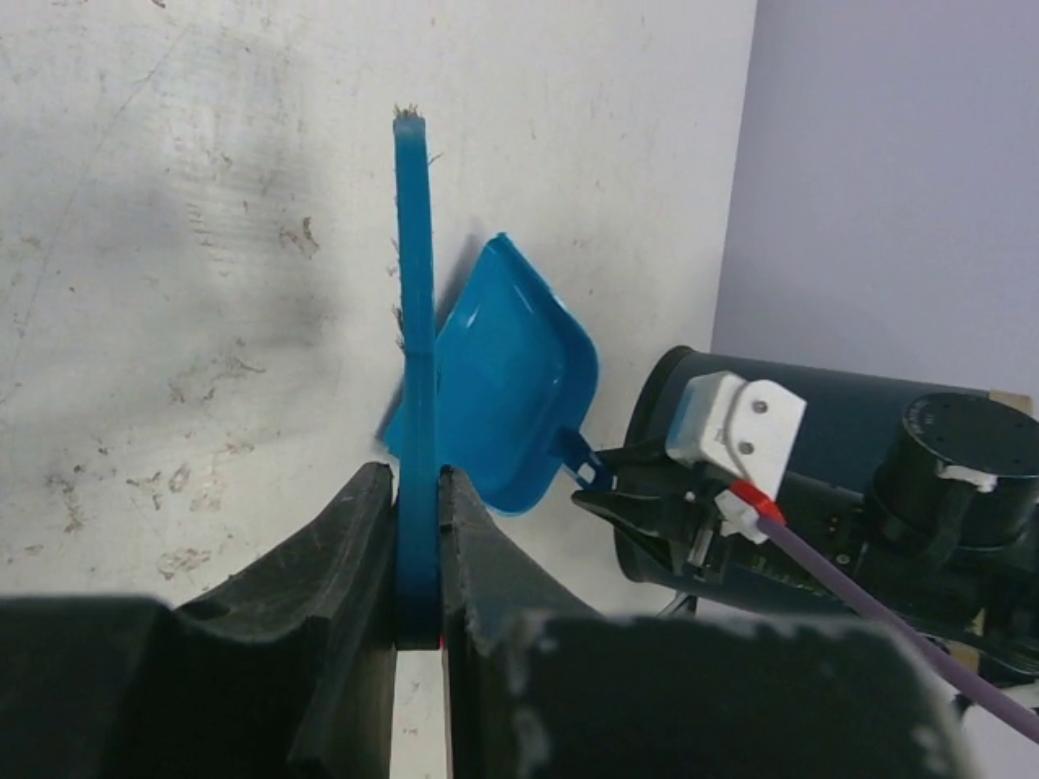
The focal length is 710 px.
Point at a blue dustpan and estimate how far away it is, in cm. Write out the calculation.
Position in the image: (513, 348)
Edges: (499, 236), (528, 508)
Span in pixels = sqrt((528 - 499)^2 + (508 - 236)^2) = 274 px
Real span ≈ 15.8 cm
Distance from the camera = focal length * real span / span in pixels = 710 * 15.8 / 274 = 40.9 cm
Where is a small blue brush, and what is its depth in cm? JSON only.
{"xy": [418, 531], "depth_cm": 12.1}
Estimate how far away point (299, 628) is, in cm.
6.3
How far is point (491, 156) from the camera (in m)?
0.380
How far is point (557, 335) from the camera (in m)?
0.432
